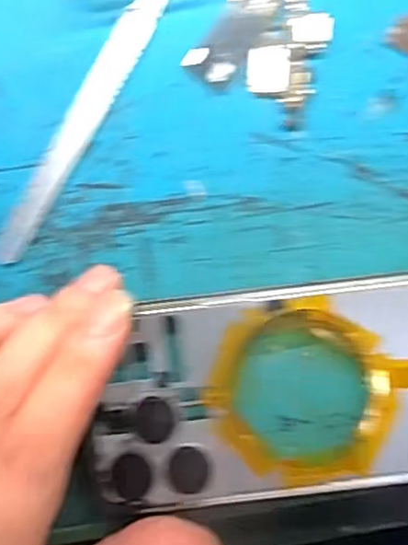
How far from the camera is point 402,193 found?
22.8 cm

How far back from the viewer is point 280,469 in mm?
217

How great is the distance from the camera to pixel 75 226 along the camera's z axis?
0.221m

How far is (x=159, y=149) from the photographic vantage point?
0.224 m

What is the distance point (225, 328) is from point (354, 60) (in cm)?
10.2

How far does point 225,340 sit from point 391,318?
0.056 metres

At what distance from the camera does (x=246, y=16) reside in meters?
0.224

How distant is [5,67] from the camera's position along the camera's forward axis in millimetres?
220

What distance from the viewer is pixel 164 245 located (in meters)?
0.224

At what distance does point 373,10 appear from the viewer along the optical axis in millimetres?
227

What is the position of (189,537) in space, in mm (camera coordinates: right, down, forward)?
(-5, 82, 197)

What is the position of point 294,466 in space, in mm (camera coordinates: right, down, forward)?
(30, 65, 217)

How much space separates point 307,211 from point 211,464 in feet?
0.303

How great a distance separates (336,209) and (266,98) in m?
0.045

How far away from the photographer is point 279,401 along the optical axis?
22.5 cm

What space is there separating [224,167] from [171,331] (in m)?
0.060

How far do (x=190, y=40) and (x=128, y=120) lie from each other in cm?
3.4

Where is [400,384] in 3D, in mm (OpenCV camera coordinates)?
(66, 38, 221)
